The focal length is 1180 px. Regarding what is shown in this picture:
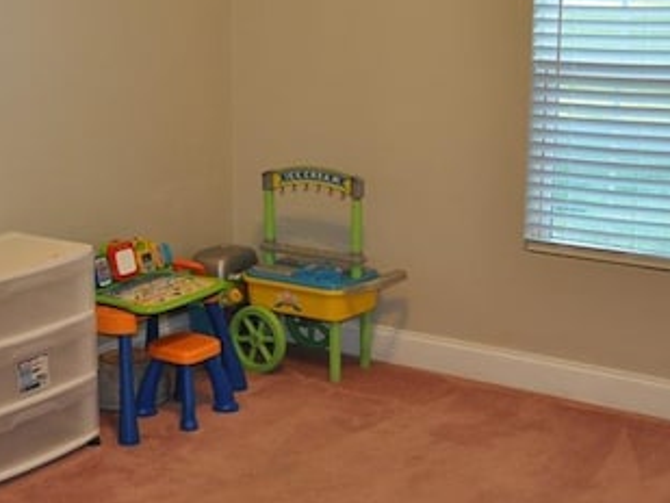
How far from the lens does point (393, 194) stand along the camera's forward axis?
400 centimetres

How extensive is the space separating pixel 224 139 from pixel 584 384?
5.04 feet

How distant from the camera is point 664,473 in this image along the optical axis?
3.22 meters

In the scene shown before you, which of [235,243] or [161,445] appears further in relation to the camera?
[235,243]

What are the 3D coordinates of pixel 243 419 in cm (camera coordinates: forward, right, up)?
(356, -28, -51)

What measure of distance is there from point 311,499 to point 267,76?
67.3 inches

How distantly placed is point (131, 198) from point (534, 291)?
135cm

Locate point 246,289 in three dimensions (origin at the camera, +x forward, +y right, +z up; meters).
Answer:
(4.02, -0.30, -0.13)

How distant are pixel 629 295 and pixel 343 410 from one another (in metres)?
0.94

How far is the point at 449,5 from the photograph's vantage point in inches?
148

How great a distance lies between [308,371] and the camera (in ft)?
13.1

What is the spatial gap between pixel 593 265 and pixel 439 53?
0.83 m

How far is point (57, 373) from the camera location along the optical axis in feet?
10.5

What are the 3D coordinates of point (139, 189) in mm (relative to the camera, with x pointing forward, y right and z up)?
(3921, -653, 207)

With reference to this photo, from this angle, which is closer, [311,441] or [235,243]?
[311,441]

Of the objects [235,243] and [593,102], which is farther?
[235,243]

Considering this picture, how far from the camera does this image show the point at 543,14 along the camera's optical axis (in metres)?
3.56

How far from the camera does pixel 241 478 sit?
3.15 m

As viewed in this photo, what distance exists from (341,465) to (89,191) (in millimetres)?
1212

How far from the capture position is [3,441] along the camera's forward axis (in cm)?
310

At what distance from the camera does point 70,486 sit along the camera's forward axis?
3.08m
